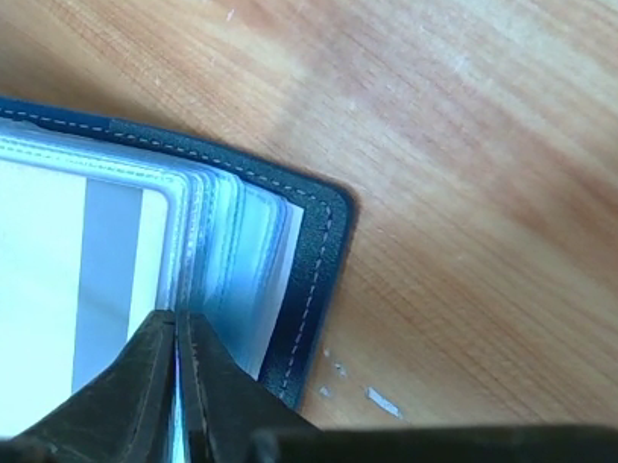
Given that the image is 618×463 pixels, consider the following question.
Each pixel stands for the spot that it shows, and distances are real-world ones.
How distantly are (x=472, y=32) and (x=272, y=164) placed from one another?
4.4 centimetres

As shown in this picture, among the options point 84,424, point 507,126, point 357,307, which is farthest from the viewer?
point 357,307

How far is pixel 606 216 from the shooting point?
109 millimetres

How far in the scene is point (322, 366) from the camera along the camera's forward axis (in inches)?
5.67

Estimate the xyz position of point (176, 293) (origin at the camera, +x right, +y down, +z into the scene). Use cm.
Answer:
(-2.9, 1.4, 14.1)

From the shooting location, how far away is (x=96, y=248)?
141 millimetres

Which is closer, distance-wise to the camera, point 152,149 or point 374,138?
point 374,138

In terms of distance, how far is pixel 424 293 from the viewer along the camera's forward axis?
0.128m

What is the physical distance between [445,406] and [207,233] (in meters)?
0.059

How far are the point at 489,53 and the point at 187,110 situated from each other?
0.205 feet

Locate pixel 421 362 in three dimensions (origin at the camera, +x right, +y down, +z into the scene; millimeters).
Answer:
(21, 25, 132)

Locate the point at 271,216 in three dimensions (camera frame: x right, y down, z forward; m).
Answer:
(-0.008, -0.003, 0.133)

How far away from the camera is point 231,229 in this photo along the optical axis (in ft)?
0.448

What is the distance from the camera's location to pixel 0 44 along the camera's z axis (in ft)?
0.537

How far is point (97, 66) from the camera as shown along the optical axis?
0.150 m

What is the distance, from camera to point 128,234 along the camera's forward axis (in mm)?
139

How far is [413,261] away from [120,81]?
3.06 inches

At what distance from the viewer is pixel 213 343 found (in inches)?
4.55

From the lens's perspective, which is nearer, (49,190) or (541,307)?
(541,307)

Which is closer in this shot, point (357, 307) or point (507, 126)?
point (507, 126)

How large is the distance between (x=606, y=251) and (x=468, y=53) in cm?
3.8

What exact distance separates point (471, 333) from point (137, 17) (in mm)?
95

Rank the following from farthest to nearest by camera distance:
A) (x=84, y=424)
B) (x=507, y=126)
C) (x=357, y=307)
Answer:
(x=357, y=307) > (x=507, y=126) > (x=84, y=424)
